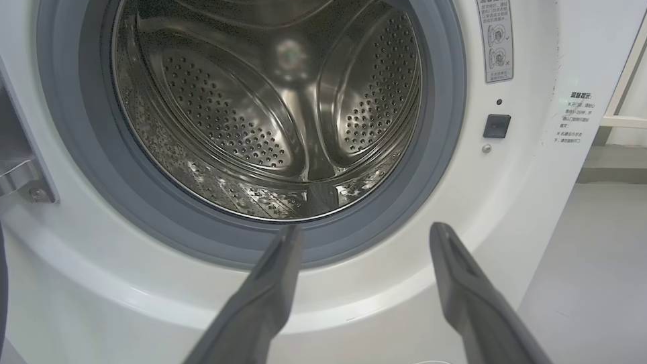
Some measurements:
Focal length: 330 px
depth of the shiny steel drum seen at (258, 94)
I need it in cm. 54.6 centimeters.
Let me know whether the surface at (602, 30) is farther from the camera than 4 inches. Yes.
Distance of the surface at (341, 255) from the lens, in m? 0.344 meters.
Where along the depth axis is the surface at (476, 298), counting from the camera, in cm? 6.6 centimeters.
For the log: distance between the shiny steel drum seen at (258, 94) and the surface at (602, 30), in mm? 457 millimeters.
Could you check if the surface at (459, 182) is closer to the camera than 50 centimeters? Yes.
